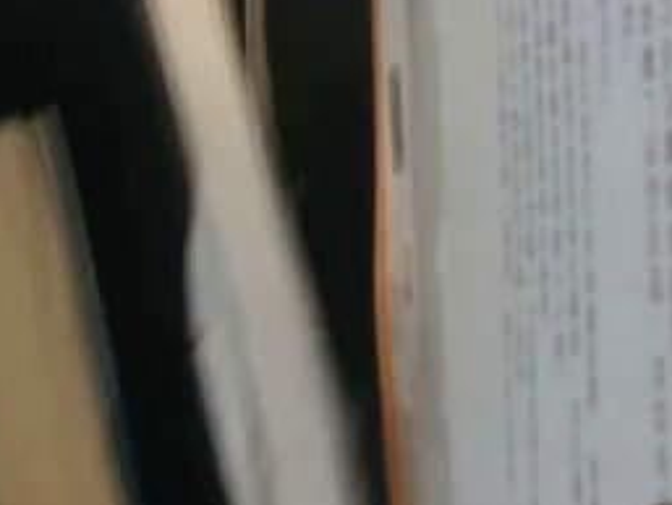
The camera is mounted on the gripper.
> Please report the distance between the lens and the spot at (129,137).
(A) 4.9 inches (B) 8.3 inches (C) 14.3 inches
(C) 14.3 inches
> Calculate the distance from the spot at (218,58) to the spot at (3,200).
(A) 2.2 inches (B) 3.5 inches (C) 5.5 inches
(A) 2.2 inches
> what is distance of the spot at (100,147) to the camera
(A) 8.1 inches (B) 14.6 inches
(B) 14.6 inches
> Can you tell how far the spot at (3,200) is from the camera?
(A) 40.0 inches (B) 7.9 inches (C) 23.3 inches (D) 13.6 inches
(D) 13.6 inches
